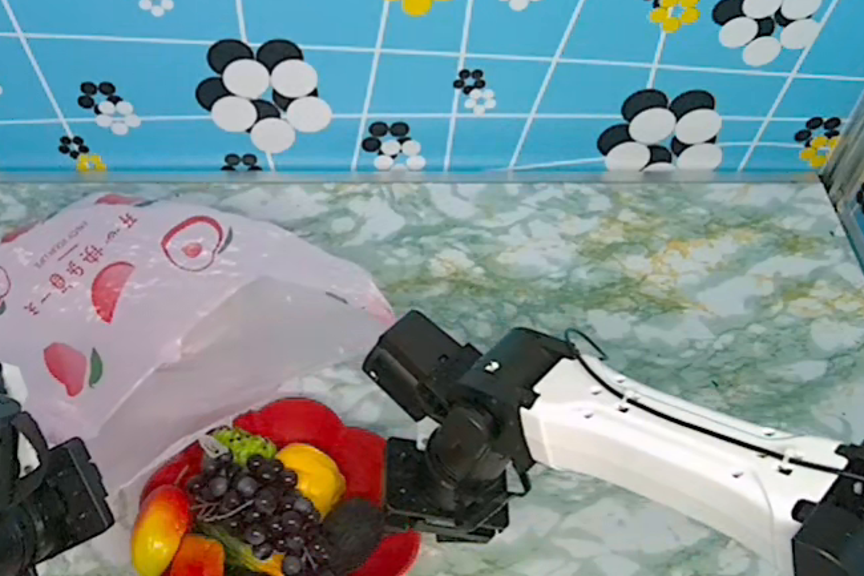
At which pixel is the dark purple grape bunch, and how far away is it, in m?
(255, 496), 0.849 m
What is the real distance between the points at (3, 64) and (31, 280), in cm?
35.1
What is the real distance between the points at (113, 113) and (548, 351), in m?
0.734
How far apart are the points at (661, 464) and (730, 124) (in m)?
0.784
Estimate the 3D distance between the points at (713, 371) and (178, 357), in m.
0.575
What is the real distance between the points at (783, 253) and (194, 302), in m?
0.706
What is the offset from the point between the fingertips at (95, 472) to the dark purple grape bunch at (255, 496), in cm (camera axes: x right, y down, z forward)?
12.2, 3.8, 8.1
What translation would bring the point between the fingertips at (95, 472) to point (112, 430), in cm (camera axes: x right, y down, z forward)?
-0.8, -1.6, 10.4
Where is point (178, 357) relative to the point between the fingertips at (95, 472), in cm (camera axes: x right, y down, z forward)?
4.9, -7.9, 12.6
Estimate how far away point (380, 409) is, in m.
1.020
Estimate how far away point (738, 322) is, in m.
1.091
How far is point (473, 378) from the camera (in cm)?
64.2
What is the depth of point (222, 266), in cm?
94.2
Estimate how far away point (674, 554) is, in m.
0.922
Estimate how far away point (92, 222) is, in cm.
95.3
